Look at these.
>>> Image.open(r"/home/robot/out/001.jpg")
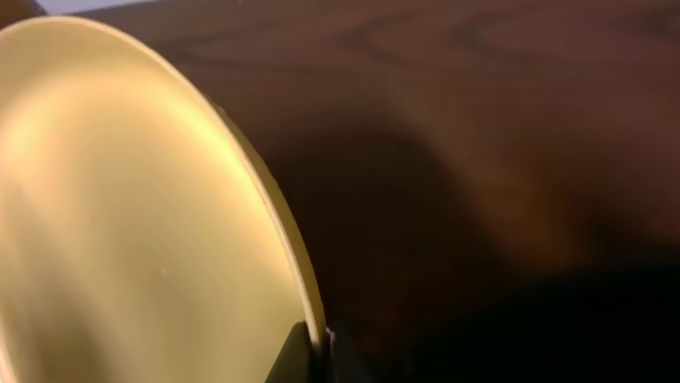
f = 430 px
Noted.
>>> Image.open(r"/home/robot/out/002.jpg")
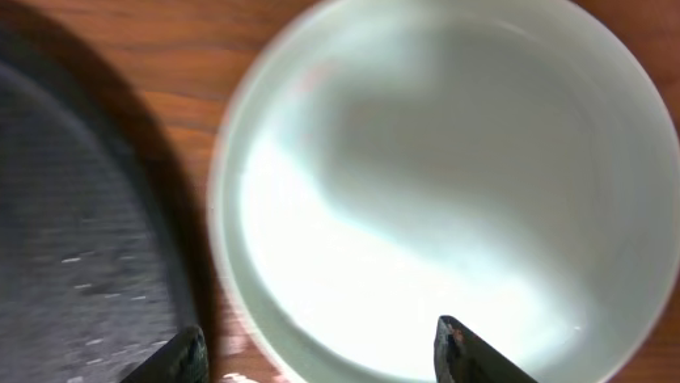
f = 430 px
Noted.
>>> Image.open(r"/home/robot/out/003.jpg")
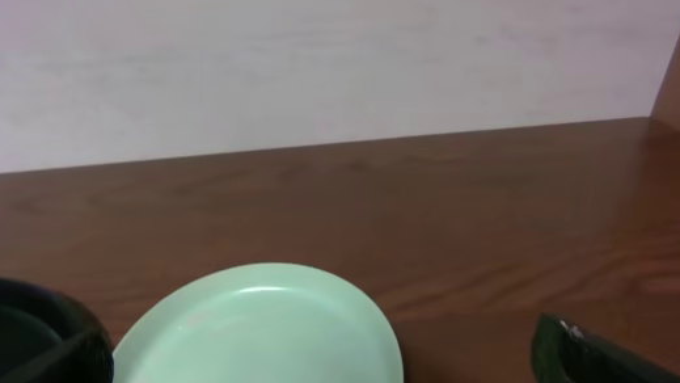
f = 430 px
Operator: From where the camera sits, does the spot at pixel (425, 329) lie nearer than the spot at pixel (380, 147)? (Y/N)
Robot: Y
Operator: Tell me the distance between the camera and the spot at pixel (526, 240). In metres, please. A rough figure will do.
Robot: 0.41 m
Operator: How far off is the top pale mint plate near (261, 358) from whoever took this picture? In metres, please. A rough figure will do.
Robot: 0.29 m
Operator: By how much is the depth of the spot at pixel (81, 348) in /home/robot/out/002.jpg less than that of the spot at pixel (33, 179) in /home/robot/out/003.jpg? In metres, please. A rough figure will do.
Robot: 0.36 m
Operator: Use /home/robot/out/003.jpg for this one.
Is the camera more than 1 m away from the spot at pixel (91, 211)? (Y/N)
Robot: N
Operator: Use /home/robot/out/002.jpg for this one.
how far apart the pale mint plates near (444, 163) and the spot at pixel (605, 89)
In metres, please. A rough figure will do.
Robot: 0.09 m
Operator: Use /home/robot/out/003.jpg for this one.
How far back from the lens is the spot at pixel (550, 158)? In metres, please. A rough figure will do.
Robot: 0.56 m
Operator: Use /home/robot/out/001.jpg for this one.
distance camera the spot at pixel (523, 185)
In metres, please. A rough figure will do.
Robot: 0.25 m
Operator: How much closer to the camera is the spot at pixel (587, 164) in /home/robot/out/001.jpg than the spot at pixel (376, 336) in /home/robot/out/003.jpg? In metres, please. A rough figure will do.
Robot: 0.04 m
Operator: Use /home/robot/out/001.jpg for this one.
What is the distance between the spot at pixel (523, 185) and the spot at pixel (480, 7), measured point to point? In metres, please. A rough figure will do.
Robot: 0.16 m
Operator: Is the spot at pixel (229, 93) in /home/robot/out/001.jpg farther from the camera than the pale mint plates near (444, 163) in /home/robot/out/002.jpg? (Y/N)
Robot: Y
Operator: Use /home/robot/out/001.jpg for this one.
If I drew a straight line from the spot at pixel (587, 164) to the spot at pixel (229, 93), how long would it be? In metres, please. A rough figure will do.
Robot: 0.28 m
